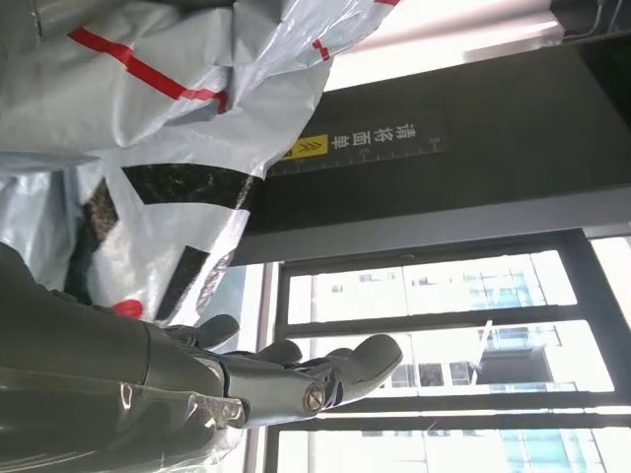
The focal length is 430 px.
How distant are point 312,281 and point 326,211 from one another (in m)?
3.278

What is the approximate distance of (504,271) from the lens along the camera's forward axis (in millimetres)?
3075

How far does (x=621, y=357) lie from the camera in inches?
99.95

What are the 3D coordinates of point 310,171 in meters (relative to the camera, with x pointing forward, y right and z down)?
(0.307, -0.004, -0.046)

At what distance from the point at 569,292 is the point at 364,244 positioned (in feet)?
10.107

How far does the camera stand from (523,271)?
3.030 metres

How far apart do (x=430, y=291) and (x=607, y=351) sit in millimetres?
1088

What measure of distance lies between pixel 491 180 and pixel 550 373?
9.294 ft

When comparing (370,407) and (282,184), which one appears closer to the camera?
(282,184)

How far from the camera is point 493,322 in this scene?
2906 millimetres

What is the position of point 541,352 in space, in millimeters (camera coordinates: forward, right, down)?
(2711, 1398, 720)

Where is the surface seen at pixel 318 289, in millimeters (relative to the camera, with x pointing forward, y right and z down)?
(3480, 22, 431)

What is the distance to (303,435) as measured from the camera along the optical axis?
2897 millimetres

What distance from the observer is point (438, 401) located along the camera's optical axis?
2733 mm

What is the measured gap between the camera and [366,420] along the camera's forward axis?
110.66 inches

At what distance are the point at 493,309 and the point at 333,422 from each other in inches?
52.10

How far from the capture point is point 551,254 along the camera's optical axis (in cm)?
303.9

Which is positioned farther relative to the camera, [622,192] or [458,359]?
[458,359]

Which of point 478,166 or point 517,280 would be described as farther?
point 517,280

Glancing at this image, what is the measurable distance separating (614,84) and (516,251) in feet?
10.099

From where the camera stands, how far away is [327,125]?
33.0 centimetres
